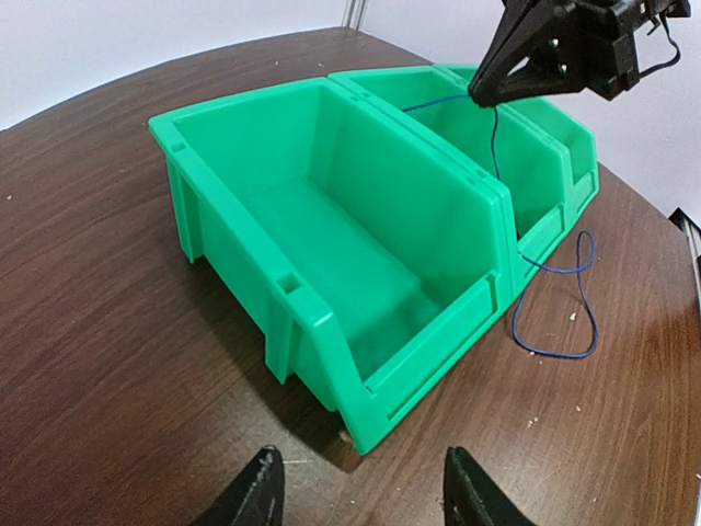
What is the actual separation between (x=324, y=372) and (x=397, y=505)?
0.283ft

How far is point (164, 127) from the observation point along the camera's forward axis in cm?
15.3

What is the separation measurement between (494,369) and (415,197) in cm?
11.2

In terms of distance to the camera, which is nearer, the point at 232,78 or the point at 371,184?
the point at 371,184

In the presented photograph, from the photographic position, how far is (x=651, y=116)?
41.7 centimetres

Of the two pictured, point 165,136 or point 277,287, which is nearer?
point 277,287

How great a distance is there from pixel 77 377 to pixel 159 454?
0.061 m

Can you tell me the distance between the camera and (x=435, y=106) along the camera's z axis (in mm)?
296

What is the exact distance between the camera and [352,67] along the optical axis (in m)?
0.446

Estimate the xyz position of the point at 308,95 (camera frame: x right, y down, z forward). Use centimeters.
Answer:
(-3.2, -11.1, 21.1)

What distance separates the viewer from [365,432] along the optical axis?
132 millimetres

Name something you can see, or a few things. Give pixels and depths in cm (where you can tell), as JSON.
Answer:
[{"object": "green bins", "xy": [236, 105], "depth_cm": 18.0}, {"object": "blue cable", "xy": [493, 137]}, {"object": "desk", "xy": [99, 328], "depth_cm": 16.3}]

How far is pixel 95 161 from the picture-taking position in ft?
0.778

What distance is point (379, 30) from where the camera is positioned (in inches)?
24.05

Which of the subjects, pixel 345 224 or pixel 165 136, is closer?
pixel 165 136

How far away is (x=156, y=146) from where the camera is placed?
0.861ft

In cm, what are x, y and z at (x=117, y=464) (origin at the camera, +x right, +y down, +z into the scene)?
(-11.0, 8.7, 12.7)

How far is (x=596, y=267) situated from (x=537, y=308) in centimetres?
11.1
